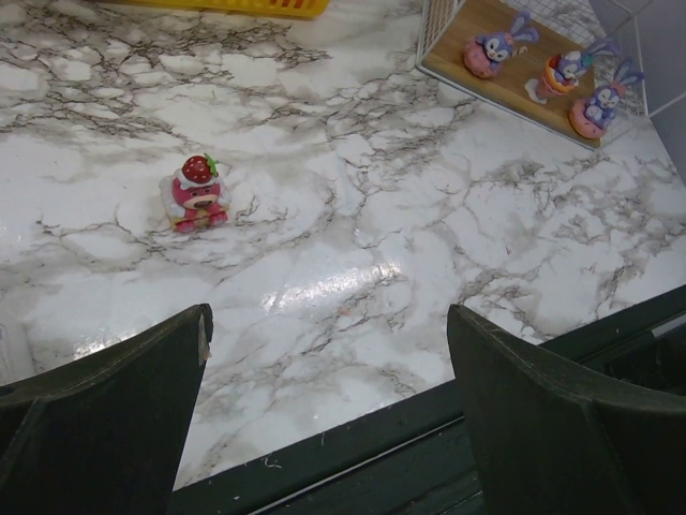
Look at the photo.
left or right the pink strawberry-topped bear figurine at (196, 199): Left.
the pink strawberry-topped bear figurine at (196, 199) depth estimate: 12.8 inches.
